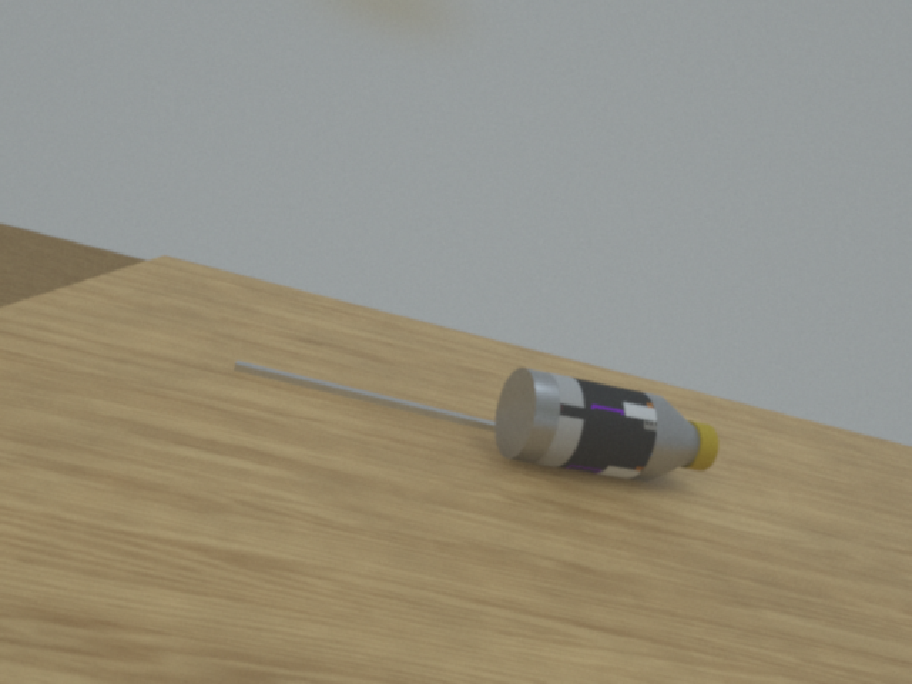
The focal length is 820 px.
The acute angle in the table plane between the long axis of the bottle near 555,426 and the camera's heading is 70 deg.
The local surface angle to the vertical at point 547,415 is 19 deg.
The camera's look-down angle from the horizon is 10 deg.
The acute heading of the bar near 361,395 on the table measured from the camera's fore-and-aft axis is 82 deg.
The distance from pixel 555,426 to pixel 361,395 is 13 cm.
